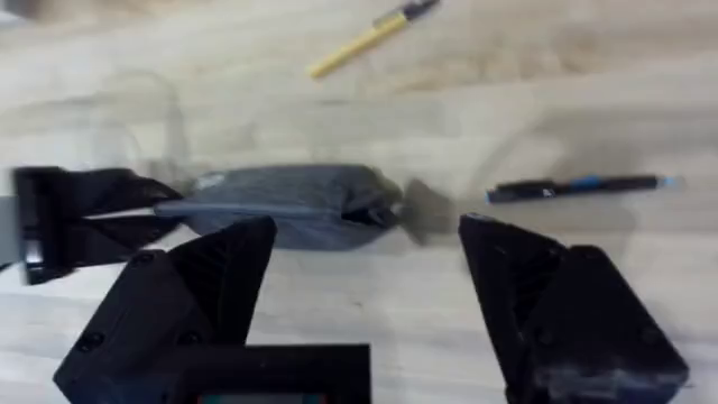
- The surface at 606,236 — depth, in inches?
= 13.4
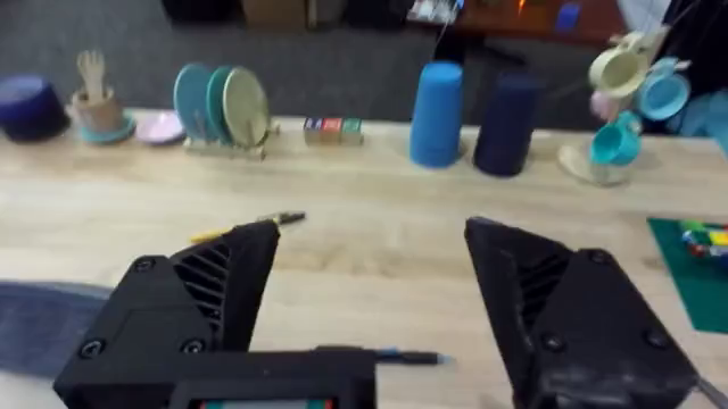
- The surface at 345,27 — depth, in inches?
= 124.3
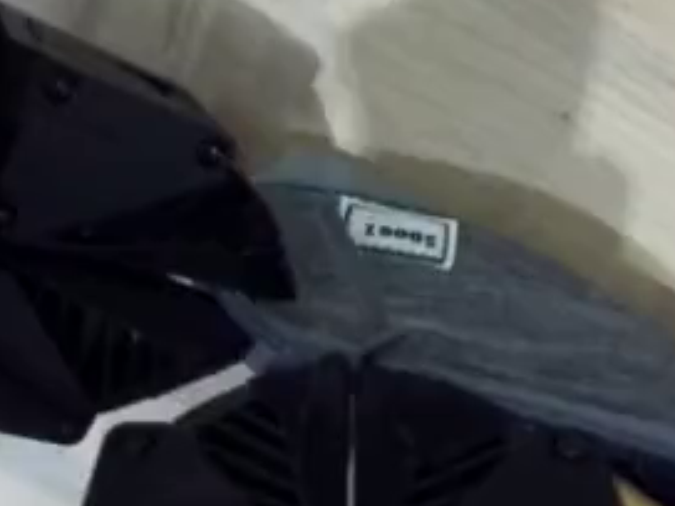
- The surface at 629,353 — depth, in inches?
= 9.7
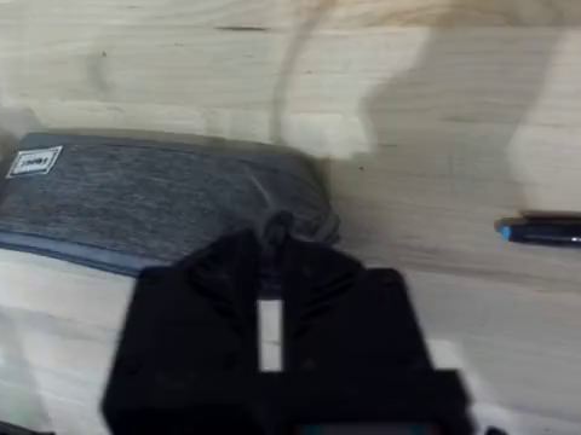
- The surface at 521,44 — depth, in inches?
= 8.5
